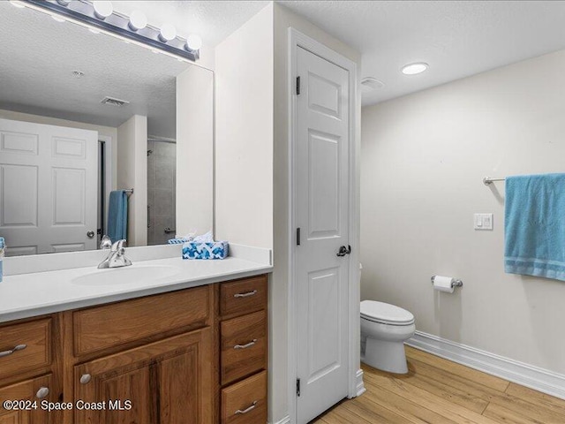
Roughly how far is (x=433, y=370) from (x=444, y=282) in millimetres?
652

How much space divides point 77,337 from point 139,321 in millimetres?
196

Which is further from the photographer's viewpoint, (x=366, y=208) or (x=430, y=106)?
(x=366, y=208)

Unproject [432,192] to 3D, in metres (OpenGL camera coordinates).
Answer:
(1.25, 0.17, -2.57)

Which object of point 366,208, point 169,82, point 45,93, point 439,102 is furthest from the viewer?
point 366,208

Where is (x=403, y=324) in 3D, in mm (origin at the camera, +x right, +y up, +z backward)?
(843, -782, -2141)

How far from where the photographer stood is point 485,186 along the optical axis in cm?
229

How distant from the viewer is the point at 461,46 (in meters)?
1.92

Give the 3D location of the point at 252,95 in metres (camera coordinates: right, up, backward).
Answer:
(-0.16, 0.62, -1.65)

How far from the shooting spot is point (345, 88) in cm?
191

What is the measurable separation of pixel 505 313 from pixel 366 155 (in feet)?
5.58

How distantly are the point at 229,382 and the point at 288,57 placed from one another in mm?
1606

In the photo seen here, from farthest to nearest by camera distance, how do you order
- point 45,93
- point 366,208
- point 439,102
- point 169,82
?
point 366,208 → point 439,102 → point 169,82 → point 45,93

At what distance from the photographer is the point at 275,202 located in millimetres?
1549

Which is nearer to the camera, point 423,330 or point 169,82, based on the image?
point 169,82

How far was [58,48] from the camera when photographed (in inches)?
58.8

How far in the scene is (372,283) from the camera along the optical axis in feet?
9.68

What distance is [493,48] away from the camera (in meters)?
1.95

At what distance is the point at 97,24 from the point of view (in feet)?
5.01

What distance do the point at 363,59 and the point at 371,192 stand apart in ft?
4.12

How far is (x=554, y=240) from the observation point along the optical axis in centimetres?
195

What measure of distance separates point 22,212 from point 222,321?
1023mm

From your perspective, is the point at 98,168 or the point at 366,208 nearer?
the point at 98,168
